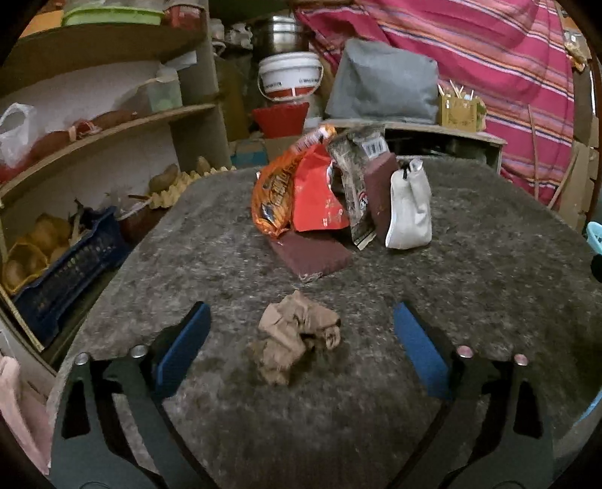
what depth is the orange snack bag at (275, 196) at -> 24.6 cm
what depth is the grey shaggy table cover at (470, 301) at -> 15.1 cm
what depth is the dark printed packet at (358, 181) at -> 21.1 cm
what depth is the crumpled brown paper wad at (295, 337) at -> 13.0 cm
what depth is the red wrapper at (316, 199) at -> 22.2 cm
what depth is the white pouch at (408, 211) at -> 20.6 cm
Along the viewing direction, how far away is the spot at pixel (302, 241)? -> 23.7 cm
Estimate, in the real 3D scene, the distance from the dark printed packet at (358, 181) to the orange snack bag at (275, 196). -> 8.9 cm
